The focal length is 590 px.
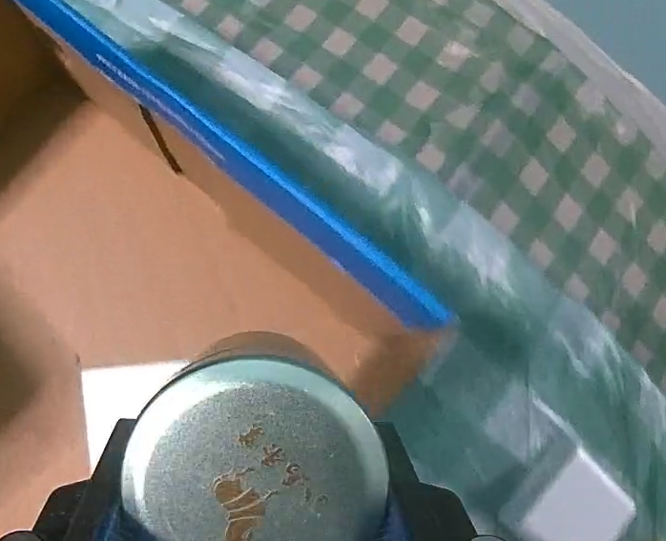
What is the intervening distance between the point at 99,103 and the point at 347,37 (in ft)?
1.568

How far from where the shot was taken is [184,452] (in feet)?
0.291

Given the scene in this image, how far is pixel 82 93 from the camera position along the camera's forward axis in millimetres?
272

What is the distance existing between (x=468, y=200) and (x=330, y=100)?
7.62 inches

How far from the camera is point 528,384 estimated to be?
26.6cm

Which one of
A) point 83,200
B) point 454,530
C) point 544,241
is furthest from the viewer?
point 544,241

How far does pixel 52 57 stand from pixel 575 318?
11.30 inches

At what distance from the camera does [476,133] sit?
24.86 inches

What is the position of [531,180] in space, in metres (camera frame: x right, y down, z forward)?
(0.226, -0.101, 0.634)

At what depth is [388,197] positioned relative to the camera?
0.274 m

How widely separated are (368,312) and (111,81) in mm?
127

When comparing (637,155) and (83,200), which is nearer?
(83,200)

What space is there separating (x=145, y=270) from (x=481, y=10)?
581mm

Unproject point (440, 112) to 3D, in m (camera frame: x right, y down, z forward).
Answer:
(0.124, -0.179, 0.646)

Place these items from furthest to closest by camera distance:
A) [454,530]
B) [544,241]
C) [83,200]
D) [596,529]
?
[544,241] → [83,200] → [596,529] → [454,530]

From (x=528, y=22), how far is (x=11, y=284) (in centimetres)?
65.4

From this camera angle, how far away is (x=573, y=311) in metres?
0.273

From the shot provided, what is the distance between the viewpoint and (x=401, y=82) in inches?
26.03

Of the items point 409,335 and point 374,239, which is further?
point 374,239

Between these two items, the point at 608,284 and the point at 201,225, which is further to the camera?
the point at 608,284

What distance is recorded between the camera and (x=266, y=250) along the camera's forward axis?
0.841ft

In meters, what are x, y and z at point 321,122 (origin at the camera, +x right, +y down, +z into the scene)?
(-0.005, -0.071, 0.278)

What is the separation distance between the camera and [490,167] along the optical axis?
0.625 metres
